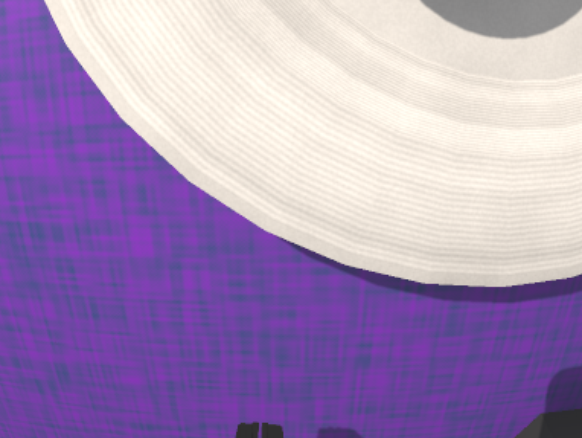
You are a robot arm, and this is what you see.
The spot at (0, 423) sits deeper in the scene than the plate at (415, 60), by 2 in.
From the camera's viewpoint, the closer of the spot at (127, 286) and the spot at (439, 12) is the spot at (439, 12).
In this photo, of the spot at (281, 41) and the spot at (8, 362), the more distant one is the spot at (8, 362).
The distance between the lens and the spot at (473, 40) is 4 in.
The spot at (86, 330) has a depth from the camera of 6 in.
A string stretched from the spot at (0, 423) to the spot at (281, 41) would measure 7 in.
